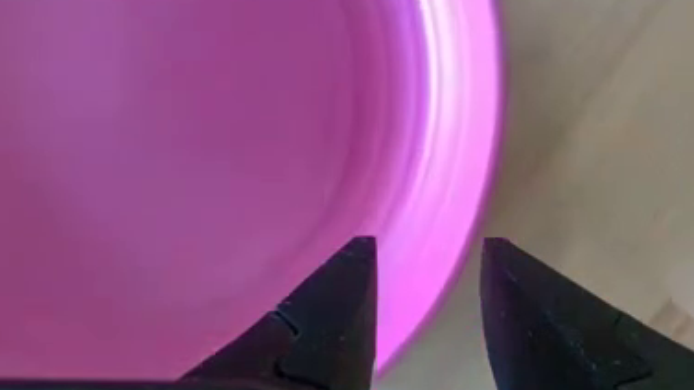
**Question:** what sideways move puts the gripper in line with the magenta plate located at (146, 52)? Report lengths in cm. Answer in a sentence.
**Answer:** Measured left/right from the fingertips, the magenta plate located at (146, 52) sits 7.1 centimeters to the left.

**Question:** How far to go forward till I'm level with the magenta plate located at (146, 52)? Report lengths in cm. Answer in a sentence.
**Answer:** The remaining forward travel before the fingers are even with the magenta plate located at (146, 52) is 5.8 centimeters.

**Question:** How far vertically does the magenta plate located at (146, 52) sit from the gripper's forward line, in the gripper's own frame? Report lengths in cm. Answer in a sentence.
**Answer:** In the end effector frame, the vertical misalignment between the approach axis and the magenta plate located at (146, 52) is 2.9 centimeters up.

